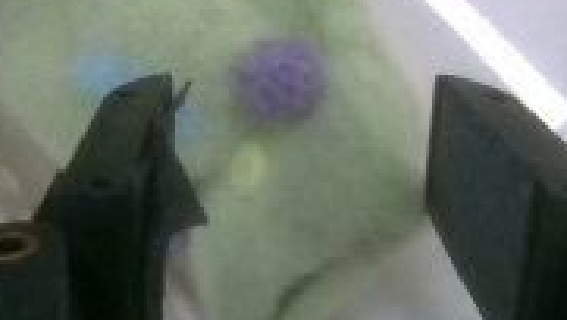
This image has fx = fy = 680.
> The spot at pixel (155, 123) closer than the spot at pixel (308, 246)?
Yep.
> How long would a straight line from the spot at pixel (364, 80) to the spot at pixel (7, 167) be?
Estimated: 10.4 cm.
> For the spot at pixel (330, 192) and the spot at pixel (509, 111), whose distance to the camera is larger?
The spot at pixel (330, 192).
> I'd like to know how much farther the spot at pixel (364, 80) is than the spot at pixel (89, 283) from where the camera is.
I'd say 5.1 cm.
